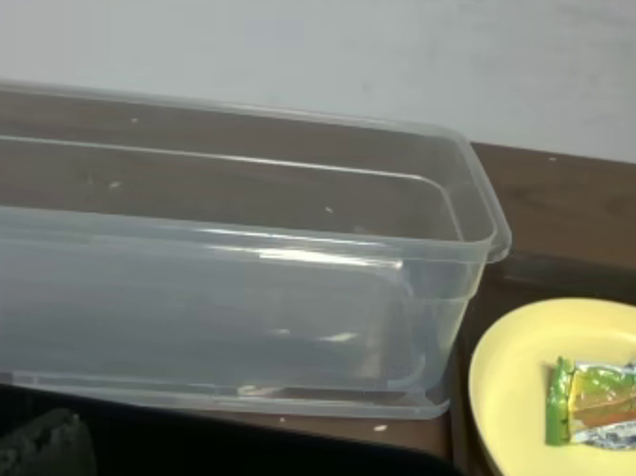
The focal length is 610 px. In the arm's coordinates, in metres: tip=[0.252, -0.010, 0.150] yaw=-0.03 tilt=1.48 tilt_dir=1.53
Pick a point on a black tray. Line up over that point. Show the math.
Black tray: pixel (196, 467)
Going straight down, the gripper lands: below the picture
Offset right in the picture ≈ -0.046 m
Offset up in the picture ≈ 0.095 m
Picture right, in the arm's axes = (cos(yaw), sin(yaw)) = (cos(-0.03), sin(-0.03)) = (1.000, -0.030)
Picture up, in the arm's axes = (-sin(yaw), cos(yaw)) = (0.030, 1.000)
Move = offset right × picture right + offset up × picture up = -0.046 × (1.000, -0.030) + 0.095 × (0.030, 1.000) = (-0.043, 0.096) m
Target = tip + move = (0.252, -0.010) + (-0.043, 0.096) = (0.209, 0.086) m
Distance to move = √((-0.043)² + 0.096²) = 0.105 m
Lined up before moving (within 0.02 m)? 0.105 ≥ 0.02, so no
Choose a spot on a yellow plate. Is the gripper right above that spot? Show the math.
Yellow plate: pixel (554, 467)
Going straight down, the gripper lands: below the picture
Offset right in the picture ≈ 0.115 m
Offset up in the picture ≈ 0.123 m
Picture right, in the arm's axes = (cos(yaw), sin(yaw)) = (cos(-0.03), sin(-0.03)) = (1.000, -0.030)
Picture up, in the arm's axes = (-sin(yaw), cos(yaw)) = (0.030, 1.000)
Move = offset right × picture right + offset up × picture up = 0.115 × (1.000, -0.030) + 0.123 × (0.030, 1.000) = (0.119, 0.120) m
Target = tip + move = (0.252, -0.010) + (0.119, 0.120) = (0.371, 0.110) m
Distance to move = √(0.119² + 0.120²) = 0.169 m
Lined up (within 0.02 m)? 0.169 ≥ 0.02, so no
